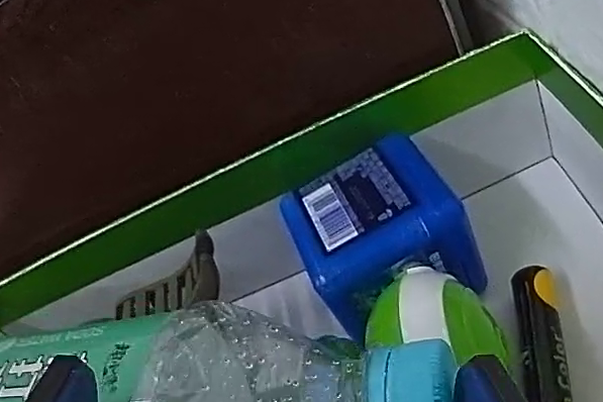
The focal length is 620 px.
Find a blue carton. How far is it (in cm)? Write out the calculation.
Location: (384, 214)
Opposite edges: (307, 271), (460, 202)
Span in the image = sqrt((460 - 307)**2 + (271 - 202)**2) = 168 px
Actual span ~ 5.4 cm
Depth = focal length * actual span / span in the image = 620 * 5.4 / 168 = 19.9 cm
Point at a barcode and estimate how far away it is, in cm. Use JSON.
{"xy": [333, 223], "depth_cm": 20.6}
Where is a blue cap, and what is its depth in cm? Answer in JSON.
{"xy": [407, 378], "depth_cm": 10.9}
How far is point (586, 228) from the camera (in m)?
0.218
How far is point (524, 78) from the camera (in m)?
0.222
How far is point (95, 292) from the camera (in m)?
0.260
